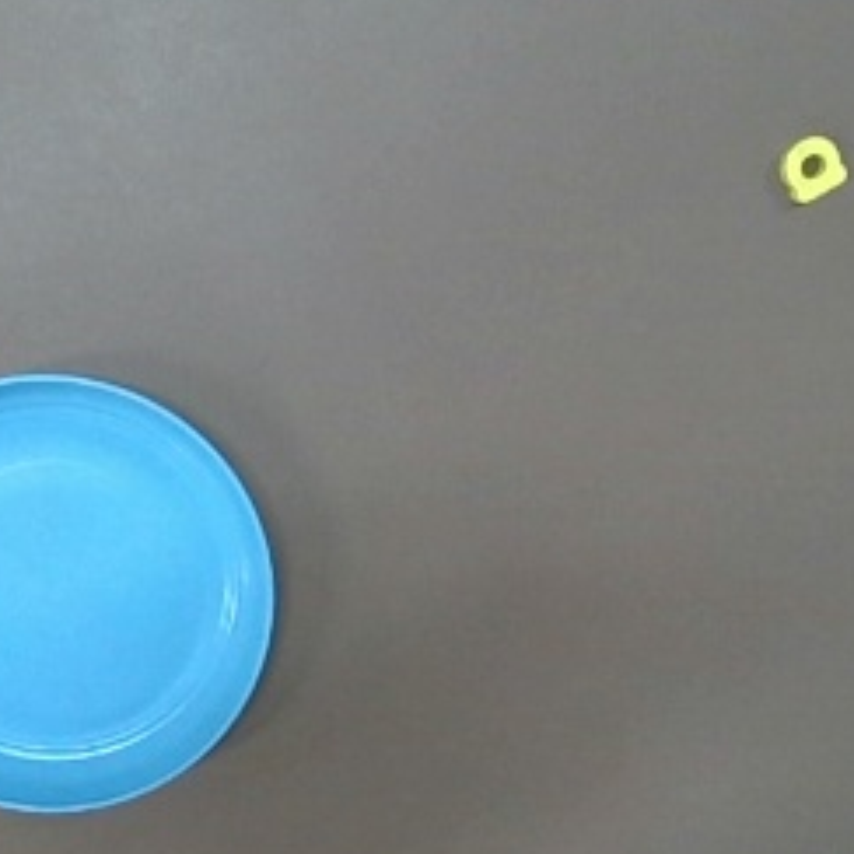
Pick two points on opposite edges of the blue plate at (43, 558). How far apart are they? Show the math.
True span ≈ 19.6 cm
Edges: (47, 376), (47, 810)
Span in the image = 810 - 376 = 434 px
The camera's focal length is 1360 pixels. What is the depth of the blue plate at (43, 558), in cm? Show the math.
Distance from the camera = focal length · true span / span in the image = 1360 · 19.6 / 434 = 61.4 cm
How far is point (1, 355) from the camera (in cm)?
59.9
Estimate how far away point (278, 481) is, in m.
0.613
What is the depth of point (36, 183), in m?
0.585
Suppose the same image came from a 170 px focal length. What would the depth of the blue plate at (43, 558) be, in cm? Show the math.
Distance from the camera = focal length · true span / span in the image = 170 · 19.6 / 434 = 7.7 cm
